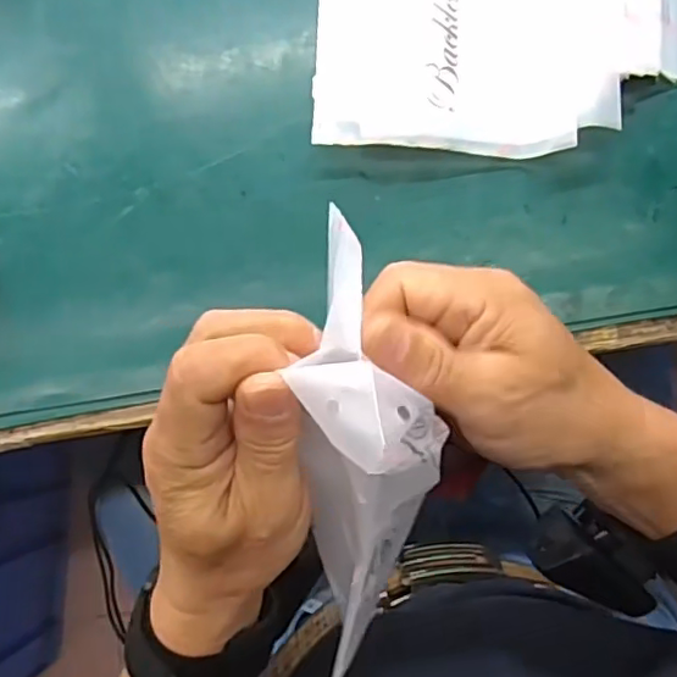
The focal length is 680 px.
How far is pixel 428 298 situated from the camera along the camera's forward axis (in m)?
0.263

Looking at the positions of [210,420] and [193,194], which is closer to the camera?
[210,420]

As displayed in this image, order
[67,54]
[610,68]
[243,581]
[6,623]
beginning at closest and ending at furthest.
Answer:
1. [243,581]
2. [610,68]
3. [67,54]
4. [6,623]

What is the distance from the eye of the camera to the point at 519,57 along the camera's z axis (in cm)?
37.8

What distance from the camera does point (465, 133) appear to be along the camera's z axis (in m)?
0.378

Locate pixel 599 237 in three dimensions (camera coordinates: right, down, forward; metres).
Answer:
(0.150, -0.058, 0.382)

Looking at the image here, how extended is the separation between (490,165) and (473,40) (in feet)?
0.232

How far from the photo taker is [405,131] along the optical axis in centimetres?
37.7

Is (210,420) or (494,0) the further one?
(494,0)

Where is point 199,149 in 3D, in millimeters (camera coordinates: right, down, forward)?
(-80, -110, 401)

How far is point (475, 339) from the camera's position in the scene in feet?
0.858

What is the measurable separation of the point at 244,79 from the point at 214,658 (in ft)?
1.013

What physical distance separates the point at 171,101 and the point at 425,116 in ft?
0.487

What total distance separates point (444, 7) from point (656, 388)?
435 mm

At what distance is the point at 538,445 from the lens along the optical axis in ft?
0.841

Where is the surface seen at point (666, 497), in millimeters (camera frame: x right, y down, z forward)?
(138, 66, 279)

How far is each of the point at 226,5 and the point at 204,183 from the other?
0.112 meters

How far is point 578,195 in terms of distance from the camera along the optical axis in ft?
1.271

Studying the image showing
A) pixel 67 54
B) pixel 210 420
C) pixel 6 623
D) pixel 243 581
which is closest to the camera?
pixel 210 420

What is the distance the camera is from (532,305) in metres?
0.262

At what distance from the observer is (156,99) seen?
403mm

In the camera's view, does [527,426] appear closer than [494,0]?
Yes

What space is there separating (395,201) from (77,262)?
18.5 centimetres
